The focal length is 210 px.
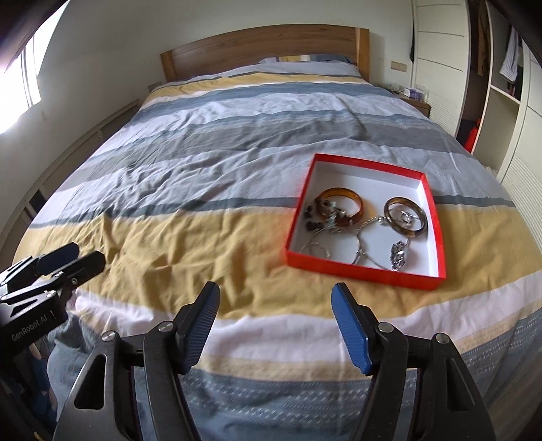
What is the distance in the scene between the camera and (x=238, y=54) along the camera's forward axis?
127.5cm

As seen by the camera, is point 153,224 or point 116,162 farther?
point 116,162

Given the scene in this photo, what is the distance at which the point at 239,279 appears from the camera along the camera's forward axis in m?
0.245

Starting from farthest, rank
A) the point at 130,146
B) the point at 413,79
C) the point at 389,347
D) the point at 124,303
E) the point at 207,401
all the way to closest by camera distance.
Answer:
the point at 413,79 > the point at 130,146 > the point at 124,303 > the point at 207,401 > the point at 389,347

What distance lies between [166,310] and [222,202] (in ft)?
0.637

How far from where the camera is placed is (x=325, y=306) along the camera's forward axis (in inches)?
8.39

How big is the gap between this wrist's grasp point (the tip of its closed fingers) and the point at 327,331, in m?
0.096

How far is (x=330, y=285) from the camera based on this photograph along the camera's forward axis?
0.228 meters

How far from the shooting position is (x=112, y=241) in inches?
12.06

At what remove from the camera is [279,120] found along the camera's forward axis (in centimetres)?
55.7

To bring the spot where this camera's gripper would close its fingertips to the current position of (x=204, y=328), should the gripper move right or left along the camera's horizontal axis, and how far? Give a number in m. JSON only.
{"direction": "left", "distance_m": 0.034}

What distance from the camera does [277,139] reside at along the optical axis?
46.6 centimetres

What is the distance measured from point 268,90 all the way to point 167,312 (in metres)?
1.067

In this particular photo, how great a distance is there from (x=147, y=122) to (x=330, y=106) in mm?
929

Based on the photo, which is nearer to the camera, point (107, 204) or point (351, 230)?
point (351, 230)

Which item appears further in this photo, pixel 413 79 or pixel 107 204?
pixel 413 79

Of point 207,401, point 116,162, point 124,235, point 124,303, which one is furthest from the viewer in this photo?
point 116,162

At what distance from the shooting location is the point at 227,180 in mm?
382

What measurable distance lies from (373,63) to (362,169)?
183.5 centimetres

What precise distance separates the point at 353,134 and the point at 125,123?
217.4 centimetres

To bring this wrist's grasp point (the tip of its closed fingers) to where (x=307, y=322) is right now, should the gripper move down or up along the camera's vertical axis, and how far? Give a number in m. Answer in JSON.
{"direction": "down", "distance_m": 0.053}

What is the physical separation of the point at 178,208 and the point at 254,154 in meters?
0.202

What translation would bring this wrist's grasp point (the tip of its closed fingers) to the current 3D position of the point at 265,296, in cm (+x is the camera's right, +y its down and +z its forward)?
(-1.3, 3.7, 10.1)

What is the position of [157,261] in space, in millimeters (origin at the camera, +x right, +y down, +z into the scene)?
(-167, 42, 258)

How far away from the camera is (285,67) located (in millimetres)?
1188

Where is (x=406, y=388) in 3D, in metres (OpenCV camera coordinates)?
(0.126, 0.152, 0.129)

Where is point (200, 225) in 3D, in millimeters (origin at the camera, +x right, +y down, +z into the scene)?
(-118, -9, 310)
